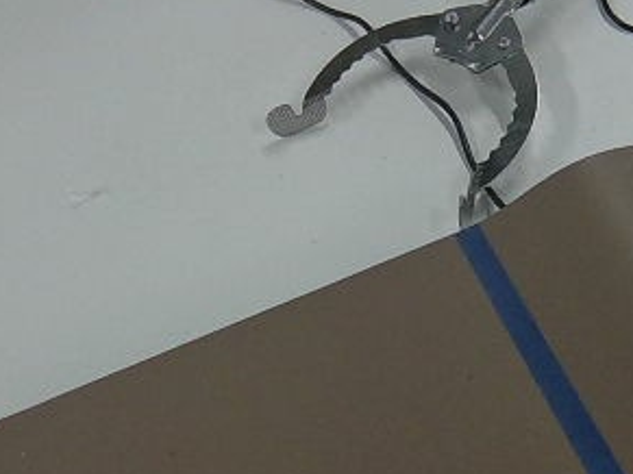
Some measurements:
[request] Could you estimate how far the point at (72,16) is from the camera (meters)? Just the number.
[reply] 0.685
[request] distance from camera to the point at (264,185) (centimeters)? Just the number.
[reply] 55.8
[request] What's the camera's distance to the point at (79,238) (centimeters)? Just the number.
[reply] 56.4
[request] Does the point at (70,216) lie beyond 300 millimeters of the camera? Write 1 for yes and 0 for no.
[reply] 1
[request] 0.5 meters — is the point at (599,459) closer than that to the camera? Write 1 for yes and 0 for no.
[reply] 1
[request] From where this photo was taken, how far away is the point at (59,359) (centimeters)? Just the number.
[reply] 51.6
